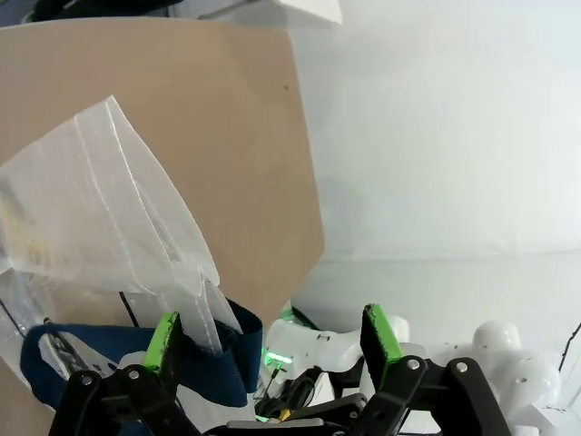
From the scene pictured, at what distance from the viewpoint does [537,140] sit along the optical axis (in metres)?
0.909

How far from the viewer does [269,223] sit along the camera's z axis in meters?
0.636

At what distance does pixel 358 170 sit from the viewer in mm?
1150

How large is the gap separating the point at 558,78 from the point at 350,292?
1205 millimetres

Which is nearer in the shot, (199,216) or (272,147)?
(199,216)

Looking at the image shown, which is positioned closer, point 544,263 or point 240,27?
point 240,27

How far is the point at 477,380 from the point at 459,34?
1136 millimetres

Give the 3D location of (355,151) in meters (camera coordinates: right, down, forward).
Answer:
(0.206, -0.296, 1.122)

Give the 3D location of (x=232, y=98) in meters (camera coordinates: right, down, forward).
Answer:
(-0.110, -0.234, 0.523)

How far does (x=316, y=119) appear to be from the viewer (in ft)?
3.695

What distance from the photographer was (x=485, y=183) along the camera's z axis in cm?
103.3

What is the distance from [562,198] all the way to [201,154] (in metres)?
1.246

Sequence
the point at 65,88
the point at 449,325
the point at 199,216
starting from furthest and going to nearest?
the point at 449,325
the point at 199,216
the point at 65,88

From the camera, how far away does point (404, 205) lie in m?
1.152

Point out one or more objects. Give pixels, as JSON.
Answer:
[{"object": "navy strap", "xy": [109, 340]}]

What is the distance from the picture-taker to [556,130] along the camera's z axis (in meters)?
0.869

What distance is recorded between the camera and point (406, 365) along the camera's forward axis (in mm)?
99

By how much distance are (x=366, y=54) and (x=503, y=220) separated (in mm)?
773
